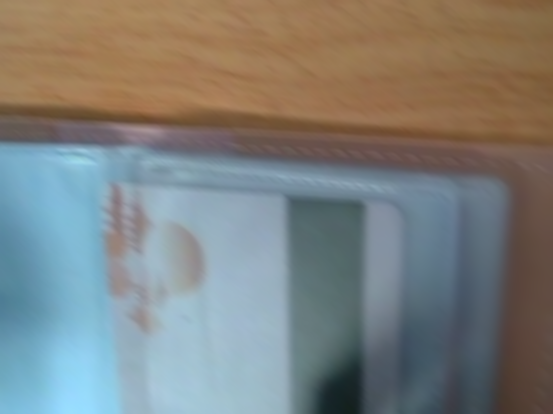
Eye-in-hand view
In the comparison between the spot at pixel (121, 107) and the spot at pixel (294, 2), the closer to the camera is the spot at pixel (294, 2).
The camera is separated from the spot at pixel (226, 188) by 3.9in.
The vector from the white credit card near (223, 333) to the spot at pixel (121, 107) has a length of 1.9in.
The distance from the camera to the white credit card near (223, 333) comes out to 4.1in.
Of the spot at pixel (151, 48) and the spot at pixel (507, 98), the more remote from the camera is the spot at pixel (151, 48).
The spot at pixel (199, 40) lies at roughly 4.3in from the camera.
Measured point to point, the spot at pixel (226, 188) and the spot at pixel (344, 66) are 1.1in apart.
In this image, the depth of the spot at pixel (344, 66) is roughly 3.8in.
